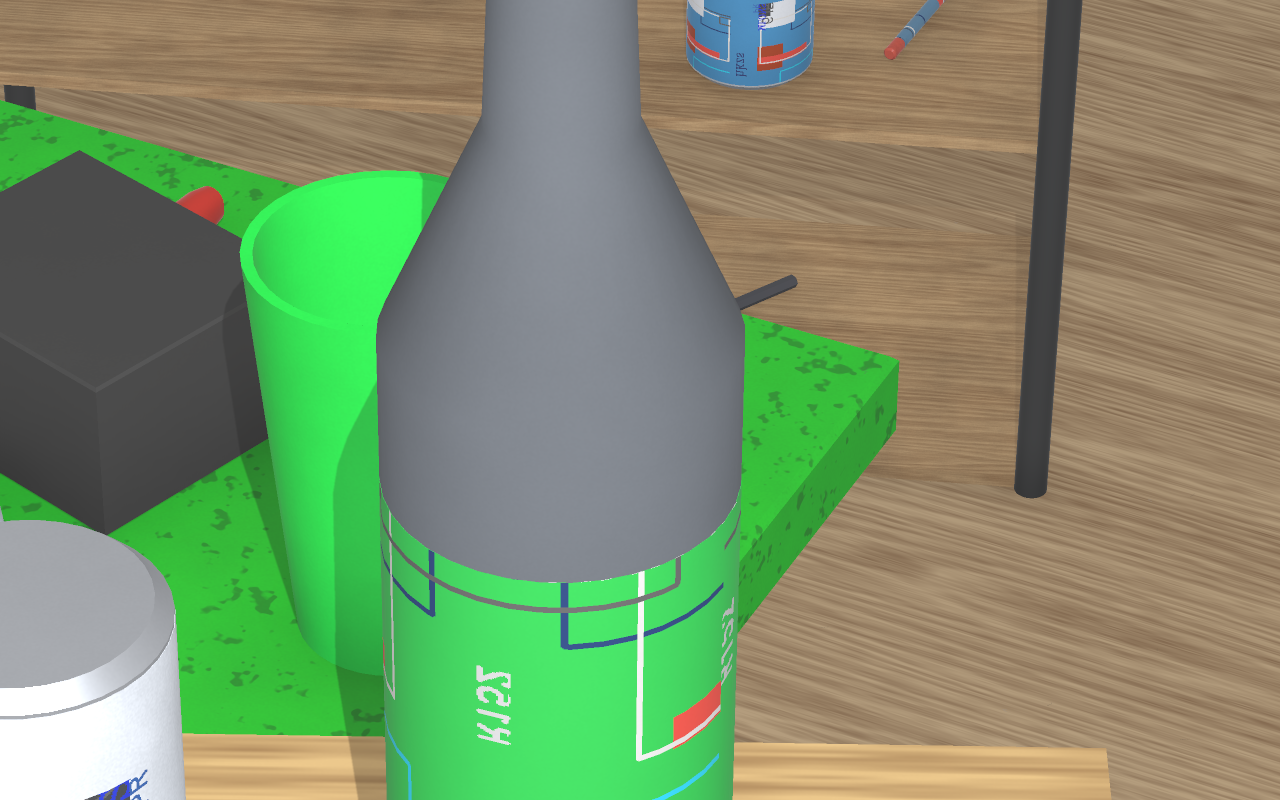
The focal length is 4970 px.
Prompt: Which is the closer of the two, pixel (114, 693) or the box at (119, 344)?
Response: Pixel (114, 693)

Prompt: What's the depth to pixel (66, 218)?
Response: ~1.31 meters

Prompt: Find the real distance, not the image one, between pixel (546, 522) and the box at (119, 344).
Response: ~0.29 meters

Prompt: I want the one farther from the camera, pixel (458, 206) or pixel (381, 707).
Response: Pixel (381, 707)

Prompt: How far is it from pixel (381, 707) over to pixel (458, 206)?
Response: ~0.26 meters

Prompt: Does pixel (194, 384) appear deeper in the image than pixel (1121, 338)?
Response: No

